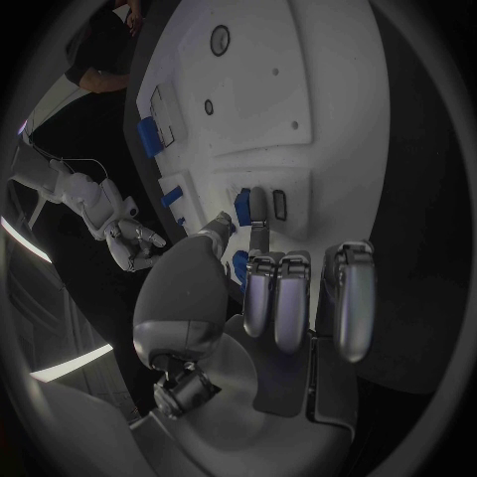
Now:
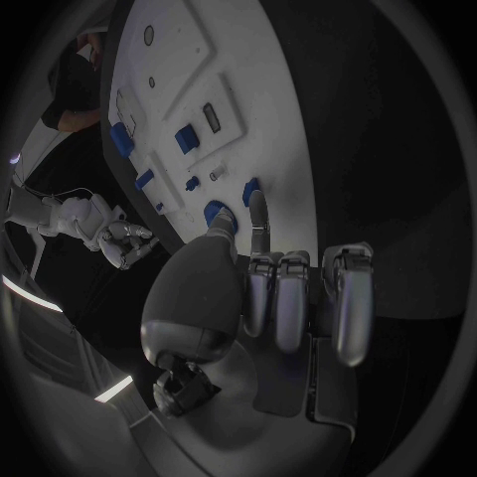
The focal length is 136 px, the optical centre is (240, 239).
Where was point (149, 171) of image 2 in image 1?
[178, 188]
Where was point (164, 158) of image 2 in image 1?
[200, 185]
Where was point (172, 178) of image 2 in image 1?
[204, 206]
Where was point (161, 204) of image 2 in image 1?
[183, 219]
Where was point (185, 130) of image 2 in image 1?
[244, 197]
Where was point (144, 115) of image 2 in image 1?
[185, 131]
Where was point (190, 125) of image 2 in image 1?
[249, 190]
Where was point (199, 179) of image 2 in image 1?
[237, 228]
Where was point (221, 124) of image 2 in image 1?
[288, 217]
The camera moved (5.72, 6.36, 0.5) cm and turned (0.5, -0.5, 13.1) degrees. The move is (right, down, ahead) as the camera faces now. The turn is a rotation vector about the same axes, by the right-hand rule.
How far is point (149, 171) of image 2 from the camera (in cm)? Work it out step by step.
Match in image 1: (178, 188)
Lens distortion: too large to triangulate
Depth: about 21.7 cm
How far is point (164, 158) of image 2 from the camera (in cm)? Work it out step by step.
Match in image 1: (200, 185)
Lens distortion: too large to triangulate
Depth: about 20.1 cm
